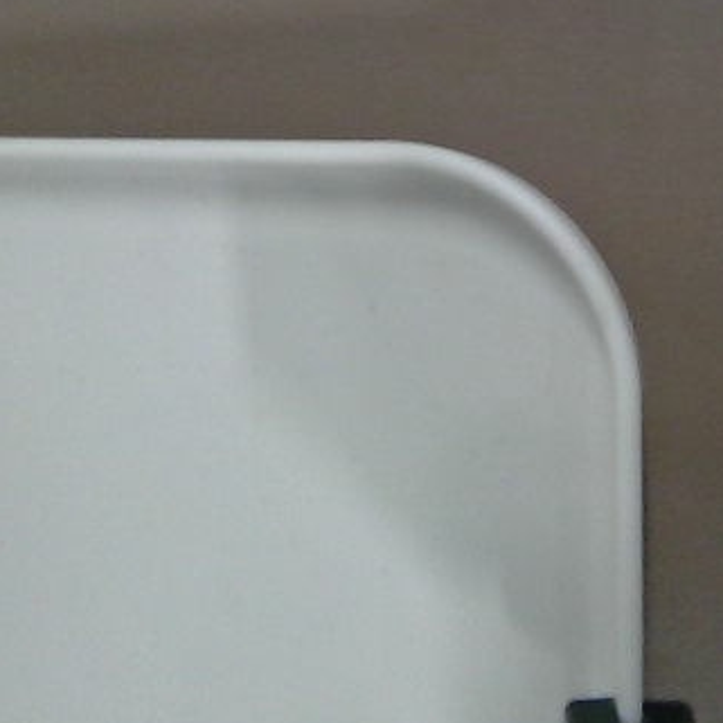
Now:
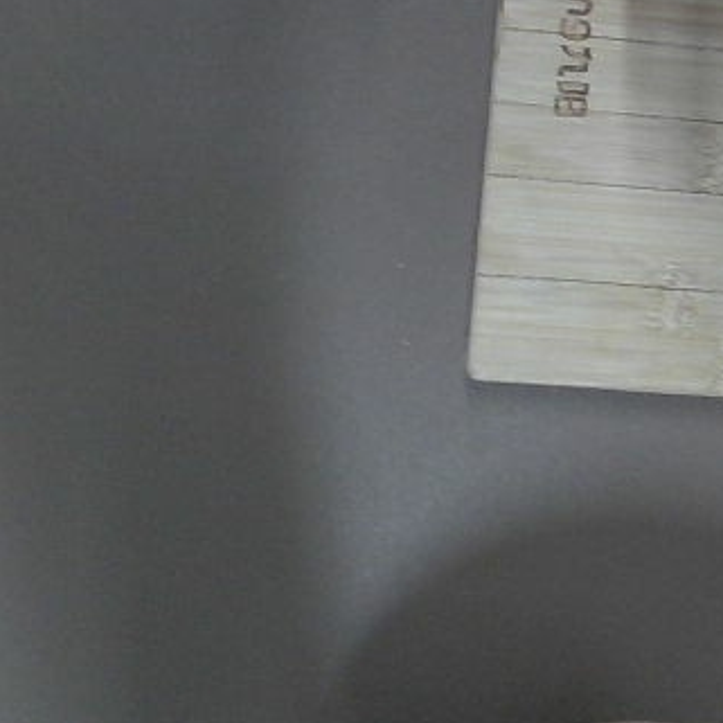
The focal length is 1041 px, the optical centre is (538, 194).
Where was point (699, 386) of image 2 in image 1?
out of view
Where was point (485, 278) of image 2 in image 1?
out of view
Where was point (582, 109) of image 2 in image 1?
out of view
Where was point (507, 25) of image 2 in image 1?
out of view
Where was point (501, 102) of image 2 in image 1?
out of view
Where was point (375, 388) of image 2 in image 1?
out of view
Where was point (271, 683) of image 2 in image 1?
out of view
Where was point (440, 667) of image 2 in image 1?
out of view
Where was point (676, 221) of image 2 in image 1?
out of view
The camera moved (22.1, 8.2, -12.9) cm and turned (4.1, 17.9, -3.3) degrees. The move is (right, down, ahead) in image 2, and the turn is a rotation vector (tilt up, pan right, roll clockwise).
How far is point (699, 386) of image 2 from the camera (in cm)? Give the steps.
Match in image 1: out of view, so can't triangulate
Depth ~ 32.5 cm
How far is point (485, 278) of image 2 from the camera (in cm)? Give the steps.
Match in image 1: out of view, so can't triangulate
Depth ~ 31.6 cm
